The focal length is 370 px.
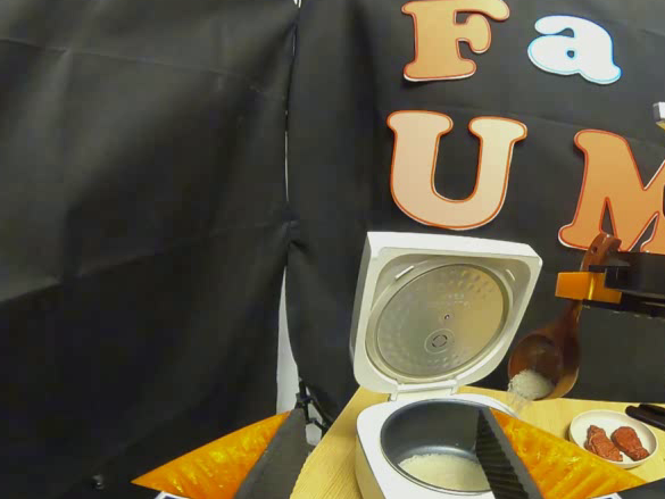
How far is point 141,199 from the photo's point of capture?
1.881 feet

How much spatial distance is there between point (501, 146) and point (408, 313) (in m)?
0.55

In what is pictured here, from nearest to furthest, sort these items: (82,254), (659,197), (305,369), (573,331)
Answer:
(573,331) < (82,254) < (659,197) < (305,369)

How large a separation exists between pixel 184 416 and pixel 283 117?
0.87 meters

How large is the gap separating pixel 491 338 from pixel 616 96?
712 millimetres

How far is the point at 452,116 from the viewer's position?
765mm

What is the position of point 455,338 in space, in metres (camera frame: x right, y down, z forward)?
(0.158, 0.131, 0.440)

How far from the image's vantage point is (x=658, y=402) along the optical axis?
59.6cm

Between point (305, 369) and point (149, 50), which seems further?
point (305, 369)

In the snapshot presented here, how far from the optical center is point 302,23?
0.89m

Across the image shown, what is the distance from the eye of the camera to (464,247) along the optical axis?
1.259ft

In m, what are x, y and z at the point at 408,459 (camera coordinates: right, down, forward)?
(0.100, 0.352, 0.445)

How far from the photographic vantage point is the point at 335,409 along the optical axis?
1099 millimetres

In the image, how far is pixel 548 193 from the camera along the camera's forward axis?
69.0 cm

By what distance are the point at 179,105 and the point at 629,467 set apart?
1.12 metres

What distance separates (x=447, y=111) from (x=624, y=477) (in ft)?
2.82

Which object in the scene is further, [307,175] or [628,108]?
[307,175]

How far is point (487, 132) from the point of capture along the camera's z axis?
729 mm

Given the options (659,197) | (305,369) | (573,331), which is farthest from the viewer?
(305,369)

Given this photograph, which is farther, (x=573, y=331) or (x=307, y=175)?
(x=307, y=175)

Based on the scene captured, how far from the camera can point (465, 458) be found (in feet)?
1.46

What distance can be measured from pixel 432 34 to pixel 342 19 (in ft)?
0.92

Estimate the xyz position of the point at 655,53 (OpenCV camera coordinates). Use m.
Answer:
(0.755, -0.588, 0.496)
